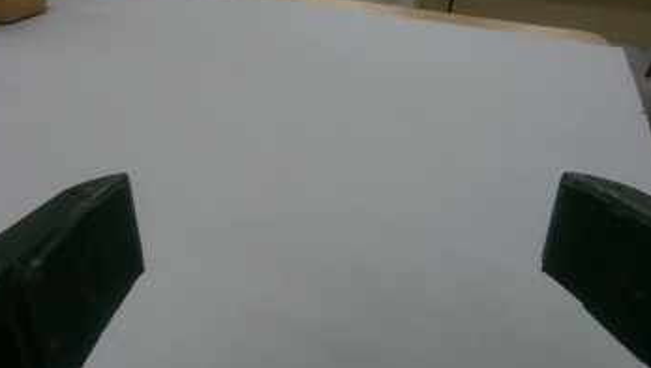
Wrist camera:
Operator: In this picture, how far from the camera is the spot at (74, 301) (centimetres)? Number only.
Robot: 6.4
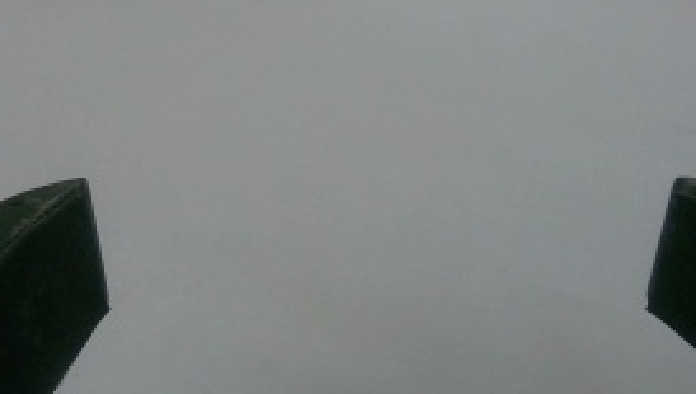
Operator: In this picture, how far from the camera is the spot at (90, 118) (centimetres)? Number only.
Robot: 25.8
